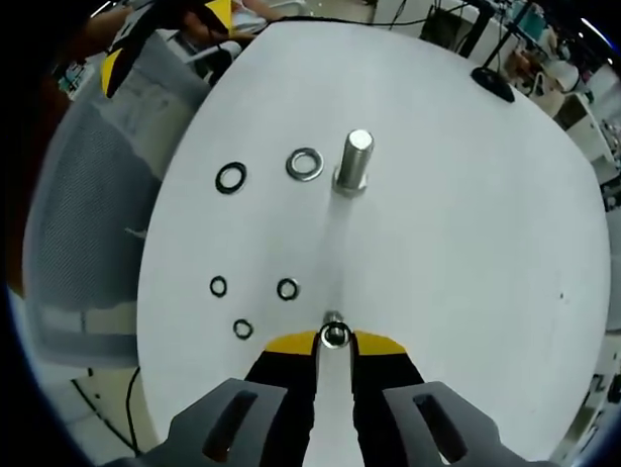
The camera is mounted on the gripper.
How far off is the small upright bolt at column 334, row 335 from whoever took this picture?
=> 11.2 centimetres
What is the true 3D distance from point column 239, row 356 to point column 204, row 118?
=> 26.5 centimetres
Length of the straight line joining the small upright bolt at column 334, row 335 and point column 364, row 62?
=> 33.4 centimetres
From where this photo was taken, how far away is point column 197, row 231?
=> 18.4 centimetres
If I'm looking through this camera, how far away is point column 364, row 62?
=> 22.9 centimetres
